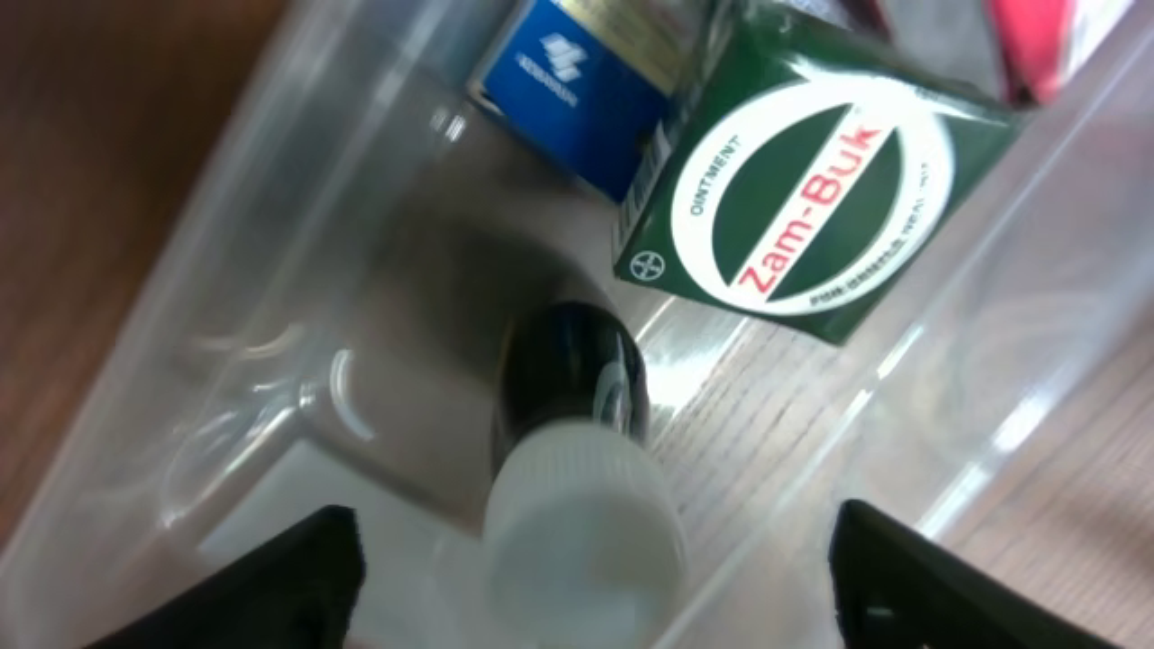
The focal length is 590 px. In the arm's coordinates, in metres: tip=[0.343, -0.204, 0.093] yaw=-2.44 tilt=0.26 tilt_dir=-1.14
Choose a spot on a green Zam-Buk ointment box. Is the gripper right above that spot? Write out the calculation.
Green Zam-Buk ointment box: pixel (823, 152)
Going straight down, the gripper lands at: (575, 533)
Error right in the image: about 0.051 m
Error up in the image: about 0.063 m
Image right, in the arm's axes = (cos(yaw), sin(yaw)) = (cos(-2.44), sin(-2.44)) = (-0.764, -0.645)
Image up, in the arm's axes = (-sin(yaw), cos(yaw)) = (0.645, -0.764)
Move = error right * image right + error up * image up = 0.051 * (-0.764, -0.645) + 0.063 * (0.645, -0.764) = (0.002, -0.081) m
Target = tip + move = (0.343, -0.204) + (0.002, -0.081) = (0.345, -0.285) m
Distance to move = sqrt(0.002^2 + (-0.081)^2) = 0.081 m
Lined up (within 0.02 m)? 0.081 >= 0.02, so no
